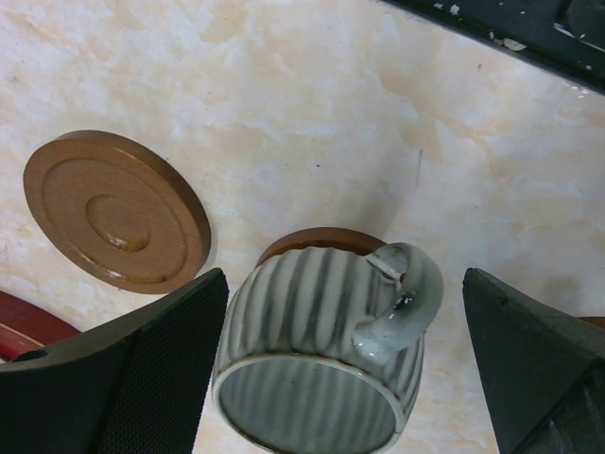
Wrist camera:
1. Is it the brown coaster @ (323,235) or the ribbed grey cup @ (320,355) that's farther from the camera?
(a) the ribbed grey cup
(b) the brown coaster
(b) the brown coaster
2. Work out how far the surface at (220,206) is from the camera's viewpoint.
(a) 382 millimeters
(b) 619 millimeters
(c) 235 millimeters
(c) 235 millimeters
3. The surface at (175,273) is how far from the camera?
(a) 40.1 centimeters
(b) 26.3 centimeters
(b) 26.3 centimeters
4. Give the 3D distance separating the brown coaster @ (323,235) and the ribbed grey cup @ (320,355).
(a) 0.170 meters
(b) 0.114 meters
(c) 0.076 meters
(c) 0.076 meters
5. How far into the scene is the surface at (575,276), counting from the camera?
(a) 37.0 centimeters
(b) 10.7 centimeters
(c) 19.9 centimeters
(c) 19.9 centimeters
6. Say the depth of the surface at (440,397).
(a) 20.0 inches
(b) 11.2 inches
(b) 11.2 inches
